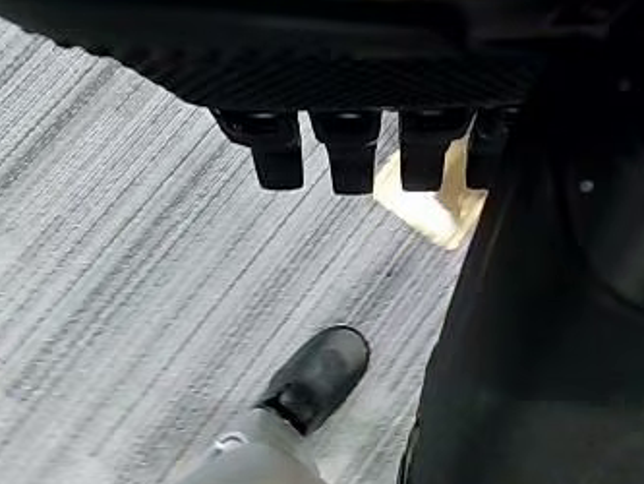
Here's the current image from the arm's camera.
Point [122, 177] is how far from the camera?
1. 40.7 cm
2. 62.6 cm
2
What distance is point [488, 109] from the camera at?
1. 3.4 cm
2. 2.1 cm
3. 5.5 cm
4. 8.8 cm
4
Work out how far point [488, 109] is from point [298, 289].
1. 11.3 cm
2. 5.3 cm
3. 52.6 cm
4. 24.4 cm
3
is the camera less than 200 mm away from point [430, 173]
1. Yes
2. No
1
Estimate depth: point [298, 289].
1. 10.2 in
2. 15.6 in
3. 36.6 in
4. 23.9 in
4
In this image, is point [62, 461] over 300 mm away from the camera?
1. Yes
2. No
1
